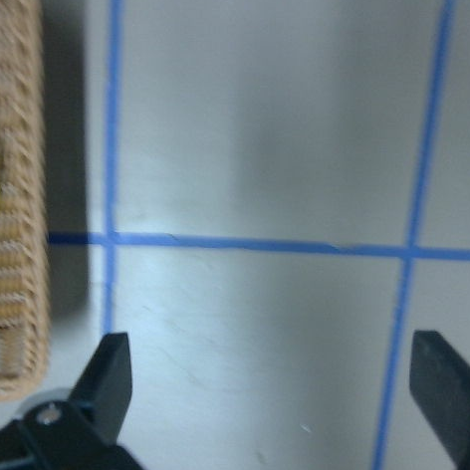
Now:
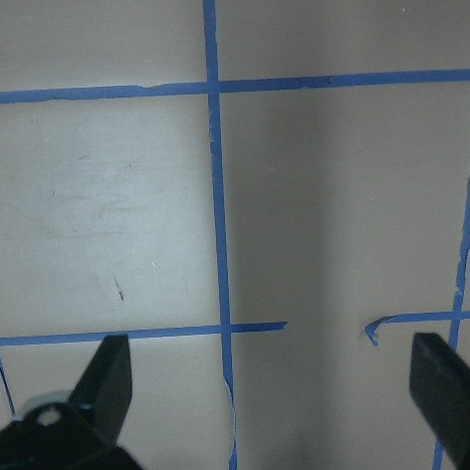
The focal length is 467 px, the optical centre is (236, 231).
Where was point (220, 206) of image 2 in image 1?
[392, 375]
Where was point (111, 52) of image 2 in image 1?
[306, 207]
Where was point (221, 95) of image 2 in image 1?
[415, 260]
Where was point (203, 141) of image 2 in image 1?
[387, 306]
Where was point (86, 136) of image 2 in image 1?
[261, 288]
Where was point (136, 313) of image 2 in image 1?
out of view
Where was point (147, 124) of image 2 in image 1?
[330, 283]
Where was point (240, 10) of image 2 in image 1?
[450, 179]
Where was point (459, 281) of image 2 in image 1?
out of view
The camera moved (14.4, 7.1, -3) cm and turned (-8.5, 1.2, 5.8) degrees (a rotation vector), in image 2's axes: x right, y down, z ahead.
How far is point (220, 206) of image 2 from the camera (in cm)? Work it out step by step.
Match in image 1: (392, 375)
Lens distortion: small
Without the rotation = (392, 375) rotated by (8.5, -1.2, -5.8) degrees = (386, 286)
Parallax in x = 386 - 220 = 166 px
Pixels from centre = 386 - 236 = 150 px
Depth = (focal length × move right - pixels from centre × move ahead) / parallax = (467 × 14.4 - 150 × (-3)) / 166 = (6724.8 - (-450)) / 166 = 7174.8 / 166 = 43.2 cm
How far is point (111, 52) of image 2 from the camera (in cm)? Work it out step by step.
Match in image 1: (306, 207)
Lens distortion: small
Without the rotation = (306, 207) rotated by (8.5, -1.2, -5.8) degrees = (291, 130)
Parallax in x = 291 - 111 = 180 px
Pixels from centre = 291 - 236 = 55 px
Depth = (focal length × move right - pixels from centre × move ahead) / parallax = (467 × 14.4 - 55 × (-3)) / 180 = (6724.8 - (-165)) / 180 = 6889.8 / 180 = 38.3 cm
